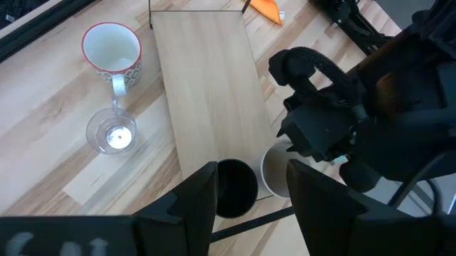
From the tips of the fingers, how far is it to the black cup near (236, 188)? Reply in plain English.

The black cup near (236, 188) sits 23.4cm from the gripper's fingertips.

